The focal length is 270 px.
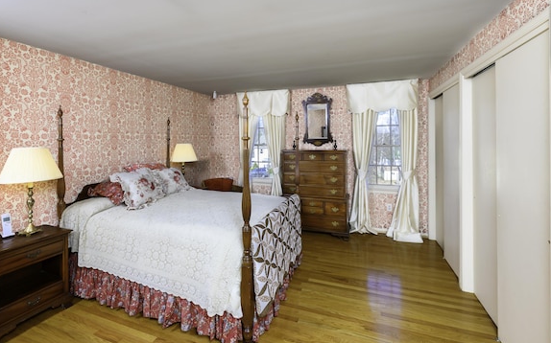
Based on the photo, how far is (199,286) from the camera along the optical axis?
6.77 feet

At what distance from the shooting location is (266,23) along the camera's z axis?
6.94ft

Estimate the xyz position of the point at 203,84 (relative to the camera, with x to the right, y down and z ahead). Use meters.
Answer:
(-1.14, -1.38, 4.25)

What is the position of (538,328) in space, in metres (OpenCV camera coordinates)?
(1.53, 0.91, 1.63)

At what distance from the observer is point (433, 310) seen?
242 cm

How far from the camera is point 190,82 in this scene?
411 cm

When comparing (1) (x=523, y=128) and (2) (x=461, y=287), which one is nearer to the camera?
(1) (x=523, y=128)

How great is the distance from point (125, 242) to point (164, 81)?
8.61 ft

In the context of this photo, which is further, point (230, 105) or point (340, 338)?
point (230, 105)

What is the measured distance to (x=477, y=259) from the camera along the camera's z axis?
260 centimetres

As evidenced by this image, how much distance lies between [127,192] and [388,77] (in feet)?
12.2

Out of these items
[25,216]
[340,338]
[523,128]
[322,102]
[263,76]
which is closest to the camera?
[523,128]

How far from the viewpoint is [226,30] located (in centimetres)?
223

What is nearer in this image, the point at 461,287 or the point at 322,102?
the point at 461,287

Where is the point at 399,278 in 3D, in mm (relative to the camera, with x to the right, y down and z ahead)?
(1352, 1165, 3003)

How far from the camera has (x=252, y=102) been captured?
194 inches

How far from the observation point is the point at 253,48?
2.67 metres

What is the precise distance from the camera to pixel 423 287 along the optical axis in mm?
2809

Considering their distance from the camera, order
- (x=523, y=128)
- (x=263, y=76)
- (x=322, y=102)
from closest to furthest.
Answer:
(x=523, y=128) → (x=263, y=76) → (x=322, y=102)

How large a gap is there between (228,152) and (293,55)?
280cm

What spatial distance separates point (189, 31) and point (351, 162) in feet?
10.7

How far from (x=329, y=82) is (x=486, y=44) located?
2.20 m

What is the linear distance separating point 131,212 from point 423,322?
2.76 m
